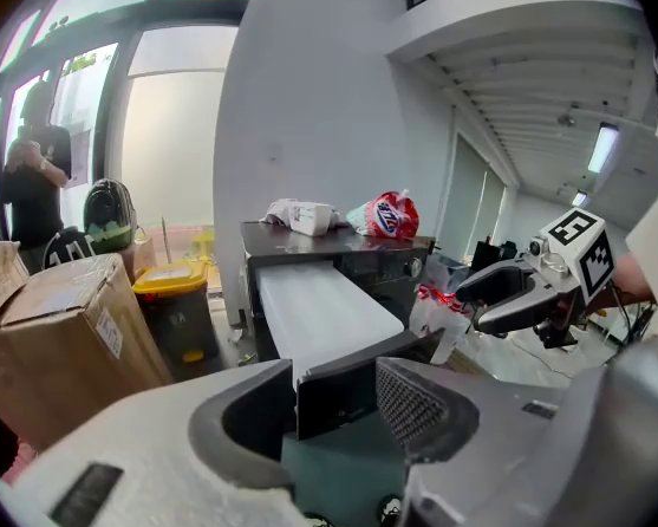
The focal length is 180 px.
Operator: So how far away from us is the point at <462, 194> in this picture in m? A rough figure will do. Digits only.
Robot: 2.30
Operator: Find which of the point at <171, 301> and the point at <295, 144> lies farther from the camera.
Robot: point at <295, 144>
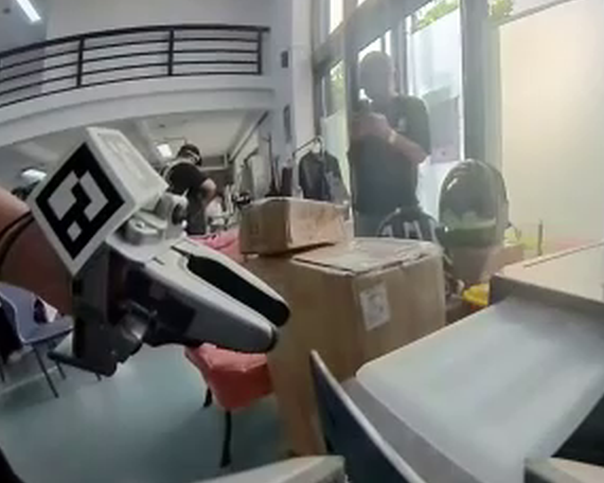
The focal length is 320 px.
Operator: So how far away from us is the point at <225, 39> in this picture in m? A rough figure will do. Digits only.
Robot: 4.45
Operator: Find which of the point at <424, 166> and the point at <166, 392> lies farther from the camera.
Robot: point at <424, 166>
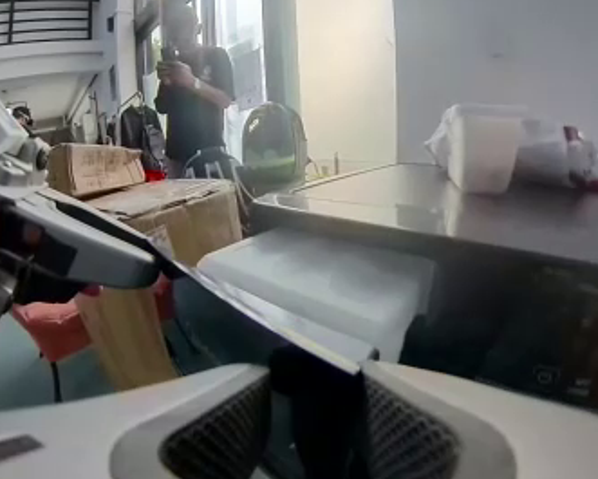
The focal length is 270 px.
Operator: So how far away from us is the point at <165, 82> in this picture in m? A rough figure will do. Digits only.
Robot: 1.31
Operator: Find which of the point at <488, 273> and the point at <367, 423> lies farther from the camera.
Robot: point at <488, 273>
